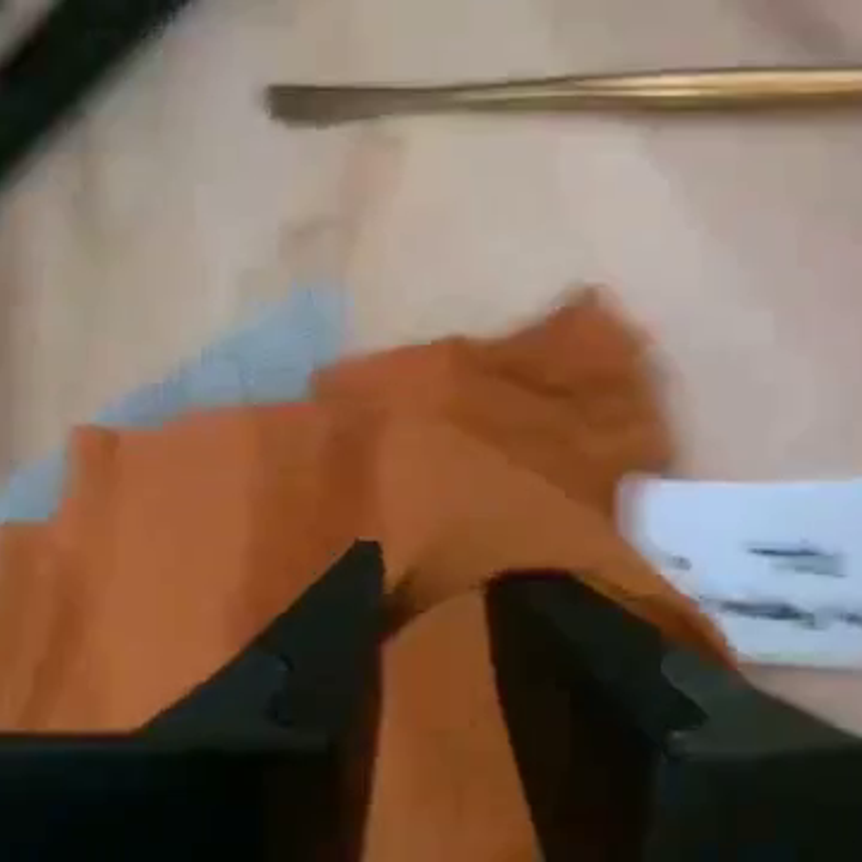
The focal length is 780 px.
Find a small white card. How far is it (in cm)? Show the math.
Location: (786, 575)
Edge pixels: (785, 482), (785, 664)
Size in the image = 664 − 482 = 182 px
Real size ≈ 3.5 cm
Distance from the camera = focal length × real size ÷ size in the image = 780 × 3.5 ÷ 182 = 15.0 cm
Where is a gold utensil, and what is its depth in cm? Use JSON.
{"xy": [618, 89], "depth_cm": 20.2}
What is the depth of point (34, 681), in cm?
23.8
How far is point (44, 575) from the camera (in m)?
0.249
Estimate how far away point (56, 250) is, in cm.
35.0
